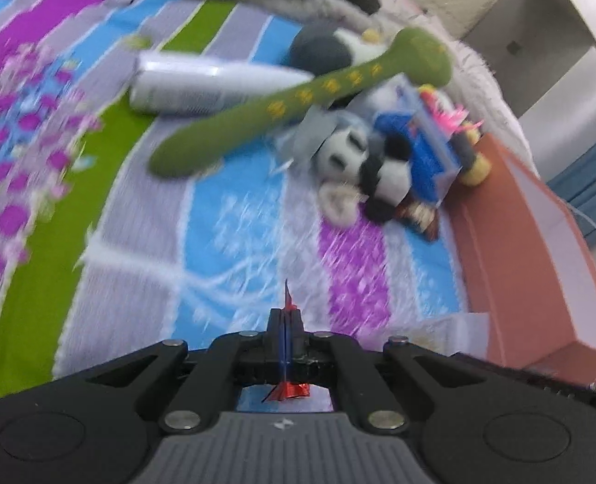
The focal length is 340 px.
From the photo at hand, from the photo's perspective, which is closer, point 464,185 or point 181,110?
point 181,110

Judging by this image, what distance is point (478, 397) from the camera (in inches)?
2.50

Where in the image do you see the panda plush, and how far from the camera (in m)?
(366, 163), 0.342 m

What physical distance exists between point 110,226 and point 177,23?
1.134ft

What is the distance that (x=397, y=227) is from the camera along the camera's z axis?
389 mm

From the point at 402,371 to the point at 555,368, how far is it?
35.2 centimetres

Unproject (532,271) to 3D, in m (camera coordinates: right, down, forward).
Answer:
(0.257, 0.033, 0.314)

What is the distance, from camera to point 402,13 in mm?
940

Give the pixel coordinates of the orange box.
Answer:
[530, 242]

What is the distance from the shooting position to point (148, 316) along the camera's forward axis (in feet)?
0.629

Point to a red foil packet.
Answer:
(288, 391)

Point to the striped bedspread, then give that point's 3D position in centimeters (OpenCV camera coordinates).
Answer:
(239,233), at (-4.5, -0.6, 26.6)

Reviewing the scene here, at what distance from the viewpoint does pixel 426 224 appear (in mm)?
397

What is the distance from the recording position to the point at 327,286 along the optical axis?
0.272m

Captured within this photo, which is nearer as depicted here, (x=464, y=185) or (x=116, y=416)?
(x=116, y=416)

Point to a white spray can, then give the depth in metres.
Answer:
[203, 81], 0.291 metres

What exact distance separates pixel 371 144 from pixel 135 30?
320mm

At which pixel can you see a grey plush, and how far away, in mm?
(323, 46), 391 mm

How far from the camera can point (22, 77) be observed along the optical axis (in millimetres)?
222

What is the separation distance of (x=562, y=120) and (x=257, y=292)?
235.8 centimetres

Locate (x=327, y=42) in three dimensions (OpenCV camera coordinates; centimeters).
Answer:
(4.0, -25.6, 39.1)

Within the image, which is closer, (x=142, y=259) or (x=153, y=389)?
(x=153, y=389)

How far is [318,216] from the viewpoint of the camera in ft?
1.065
